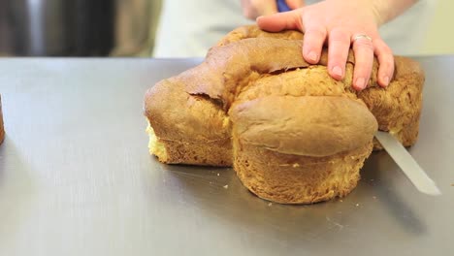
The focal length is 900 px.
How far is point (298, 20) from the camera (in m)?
1.140
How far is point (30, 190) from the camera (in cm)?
99.3
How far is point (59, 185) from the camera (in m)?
1.003
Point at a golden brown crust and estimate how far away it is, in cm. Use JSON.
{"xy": [280, 115], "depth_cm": 95.5}
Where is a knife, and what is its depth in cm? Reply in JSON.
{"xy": [407, 164], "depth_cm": 101.6}
